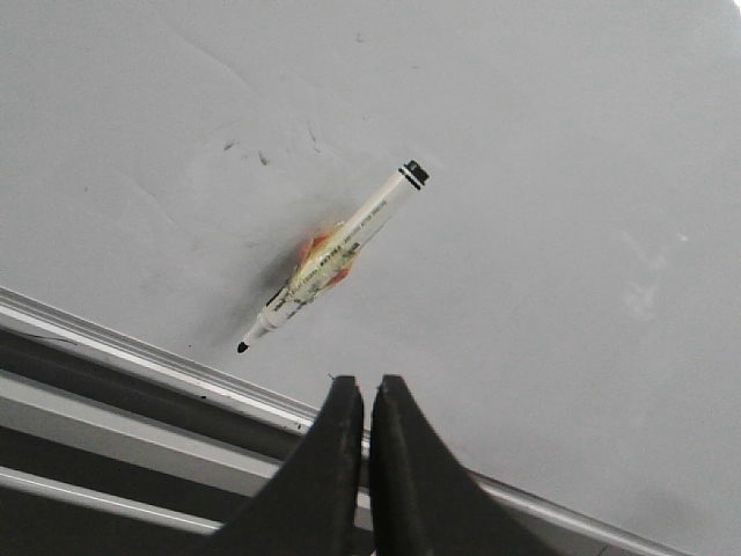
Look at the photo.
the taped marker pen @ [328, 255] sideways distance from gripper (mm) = 19 left
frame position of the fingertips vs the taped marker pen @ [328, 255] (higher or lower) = lower
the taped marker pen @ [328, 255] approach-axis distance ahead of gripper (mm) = 170
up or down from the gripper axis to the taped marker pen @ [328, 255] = down
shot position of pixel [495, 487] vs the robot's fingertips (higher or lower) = lower
